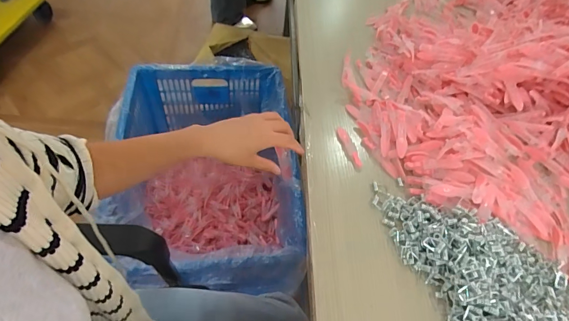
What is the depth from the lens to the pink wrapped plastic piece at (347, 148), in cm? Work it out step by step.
Edges: (337, 128), (361, 168)
True size across the line of sight: about 7.0 cm
Size in pixels = sqrt((361 - 337)^2 + (168 - 128)^2) = 47 px
Focal length: about 340 px
Depth = focal length * true size / size in pixels = 340 * 7.0 / 47 = 50.6 cm
